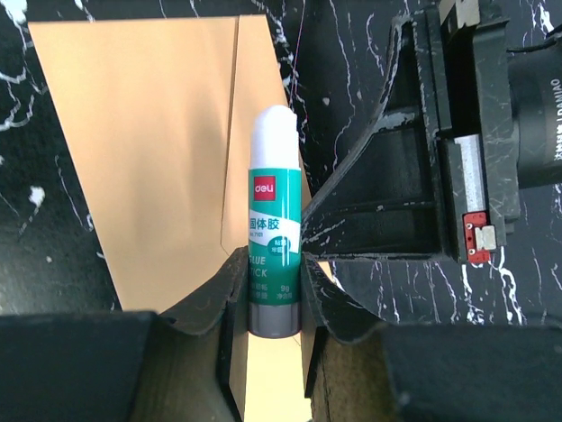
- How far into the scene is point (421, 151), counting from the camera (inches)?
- Approximately 5.9 in
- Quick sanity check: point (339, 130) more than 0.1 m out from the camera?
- Yep
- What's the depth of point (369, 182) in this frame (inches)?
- Approximately 6.3 in
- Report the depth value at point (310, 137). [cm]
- Approximately 20.3 cm
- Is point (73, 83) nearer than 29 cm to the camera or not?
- Yep
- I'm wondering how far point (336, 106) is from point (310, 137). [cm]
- Approximately 2.8 cm
